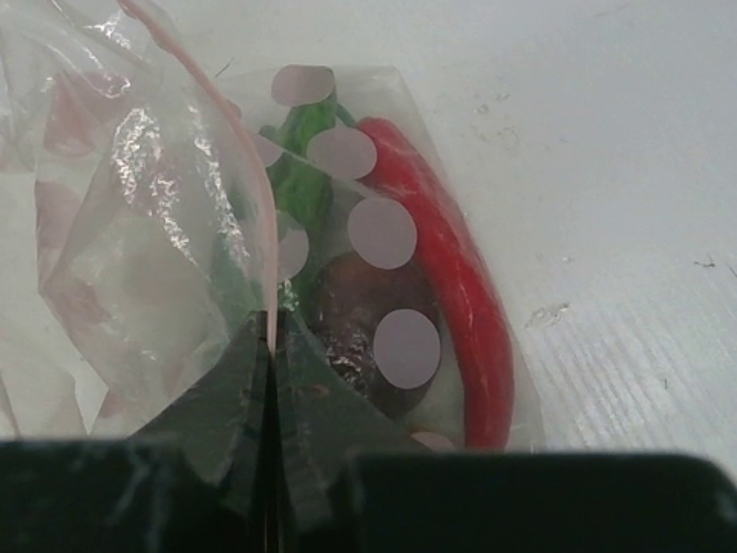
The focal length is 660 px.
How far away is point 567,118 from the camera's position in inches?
11.49

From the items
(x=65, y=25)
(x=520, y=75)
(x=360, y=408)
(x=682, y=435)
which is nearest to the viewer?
(x=360, y=408)

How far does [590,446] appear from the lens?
0.262 meters

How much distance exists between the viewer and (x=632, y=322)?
26.9cm

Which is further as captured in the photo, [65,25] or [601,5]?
[601,5]

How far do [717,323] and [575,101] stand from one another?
10.5 cm

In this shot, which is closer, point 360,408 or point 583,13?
point 360,408

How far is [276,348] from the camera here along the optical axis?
0.120 metres

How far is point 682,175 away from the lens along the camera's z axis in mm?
279

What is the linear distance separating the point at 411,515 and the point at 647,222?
268 mm

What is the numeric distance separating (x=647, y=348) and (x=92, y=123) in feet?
0.702

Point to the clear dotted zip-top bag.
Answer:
(42, 225)

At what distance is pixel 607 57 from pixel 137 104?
21.0 centimetres

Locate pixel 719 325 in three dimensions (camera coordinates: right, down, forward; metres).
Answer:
(0.126, 0.017, 0.264)

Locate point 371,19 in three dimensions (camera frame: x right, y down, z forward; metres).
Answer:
(0.000, -0.127, 0.321)

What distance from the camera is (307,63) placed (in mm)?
322

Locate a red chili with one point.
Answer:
(446, 287)

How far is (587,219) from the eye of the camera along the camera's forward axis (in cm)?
28.1

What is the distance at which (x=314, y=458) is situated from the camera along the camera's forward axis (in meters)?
0.073
